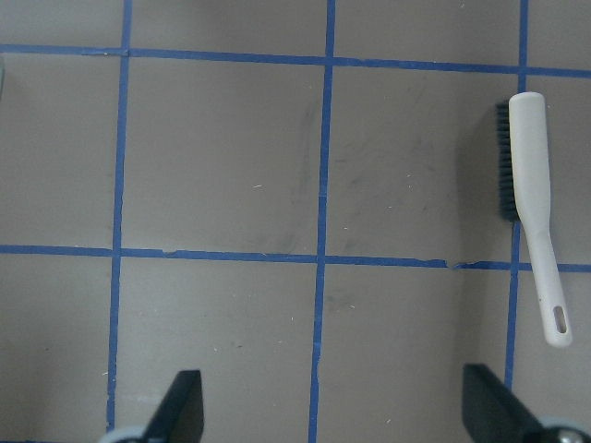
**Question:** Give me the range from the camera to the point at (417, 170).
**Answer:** Depth: 51.8 cm.

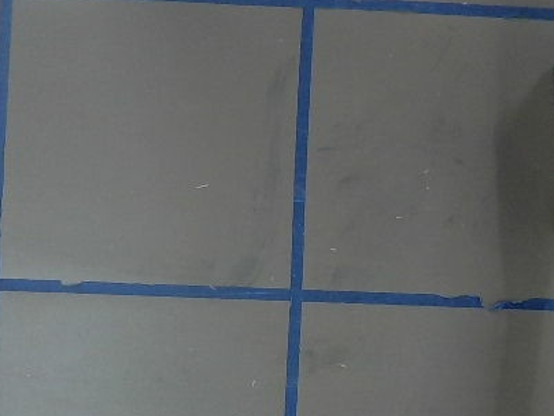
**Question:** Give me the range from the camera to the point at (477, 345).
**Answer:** Depth: 52.1 cm.

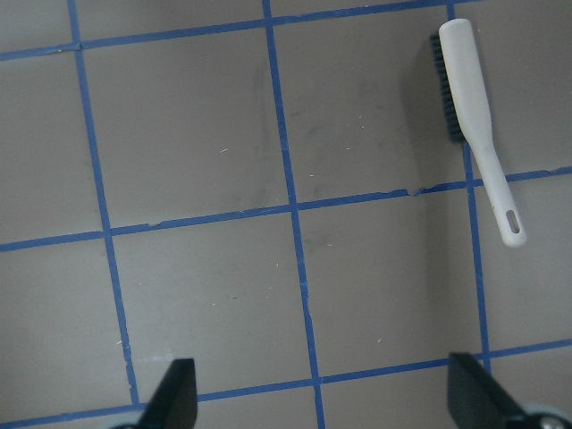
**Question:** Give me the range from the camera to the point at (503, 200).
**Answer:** Depth: 47.6 cm.

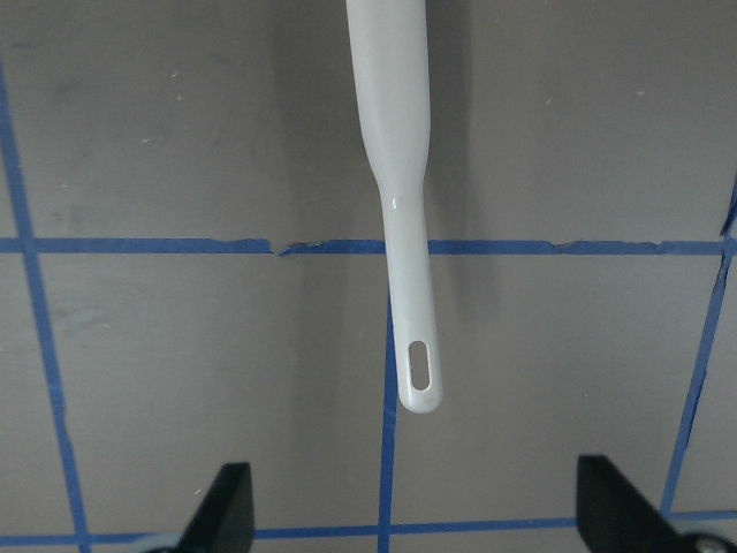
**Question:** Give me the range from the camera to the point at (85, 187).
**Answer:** Depth: 33.3 cm.

